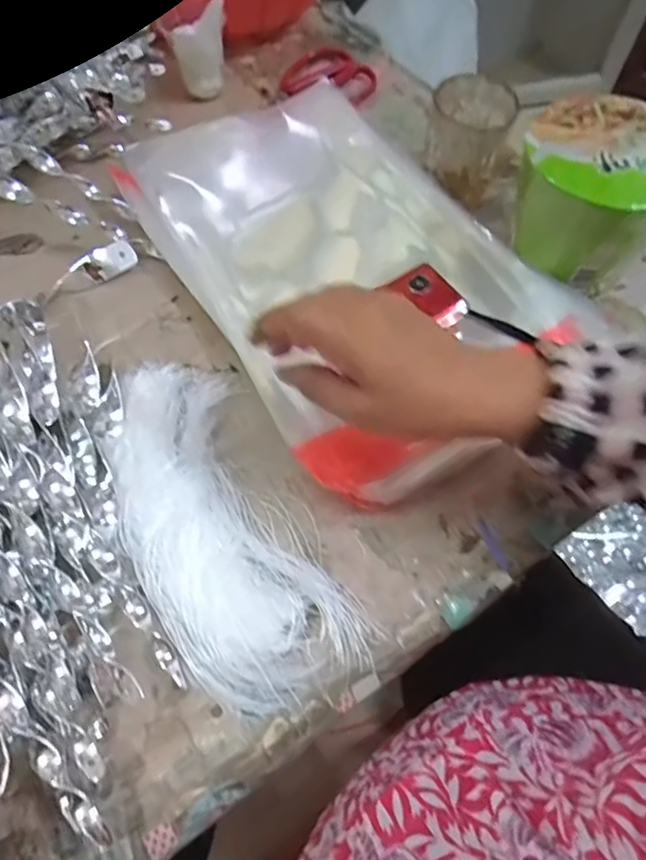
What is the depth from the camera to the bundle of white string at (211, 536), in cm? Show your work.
Edges: (122, 383), (315, 696)
Actual size parallel to the image plane ≈ 24.8 cm
Apparent size = √((315 − 122)² + (696 − 383)²) = 368 px
Focal length ≈ 580 px
Depth = focal length × actual size / apparent size = 580 × 24.8 / 368 = 39.1 cm
